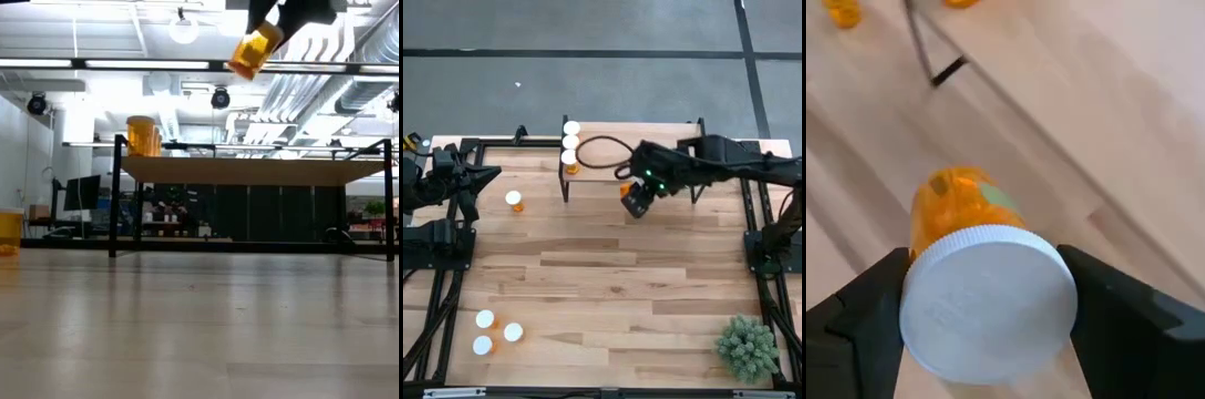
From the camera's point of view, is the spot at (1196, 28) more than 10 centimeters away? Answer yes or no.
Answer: Yes
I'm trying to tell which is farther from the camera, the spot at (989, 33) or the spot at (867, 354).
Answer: That would be the spot at (989, 33).
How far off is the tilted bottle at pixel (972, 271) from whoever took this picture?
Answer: 8.2 centimeters or so.
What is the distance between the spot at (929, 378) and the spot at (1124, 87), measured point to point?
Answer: 31.9 centimeters or so.
